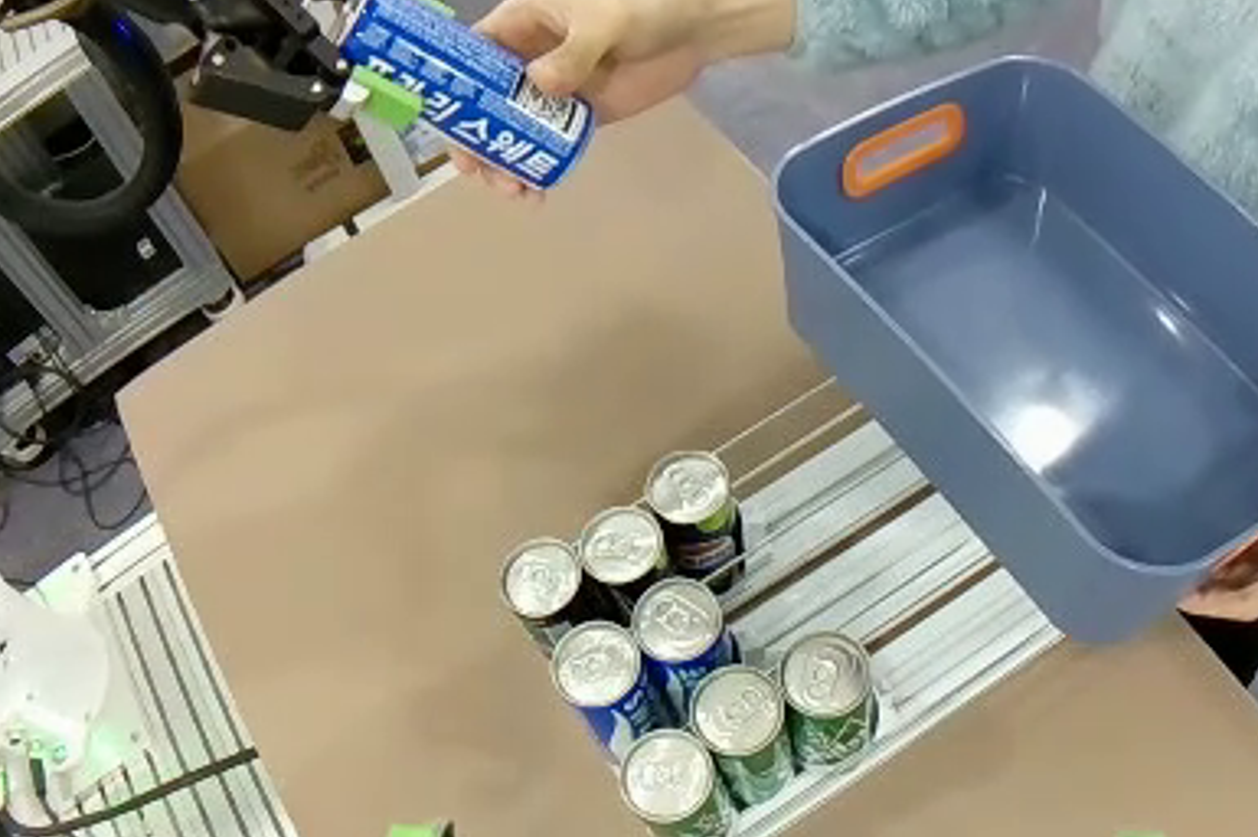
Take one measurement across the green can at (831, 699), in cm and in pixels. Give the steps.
Actual size ≈ 4.7 cm
Endpoints: (788, 706), (872, 693)
Size in the image = √((872 - 788)² + (706 - 693)²) = 85 px
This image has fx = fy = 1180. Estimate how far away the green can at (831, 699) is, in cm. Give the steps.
Depth = focal length × actual size / size in the image = 1180 × 4.7 / 85 = 65.2 cm
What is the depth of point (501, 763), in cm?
78.7
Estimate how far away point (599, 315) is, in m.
0.949
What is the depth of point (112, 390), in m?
2.068
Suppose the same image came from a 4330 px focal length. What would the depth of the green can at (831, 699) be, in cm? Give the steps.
Depth = focal length × actual size / size in the image = 4330 × 4.7 / 85 = 239.4 cm
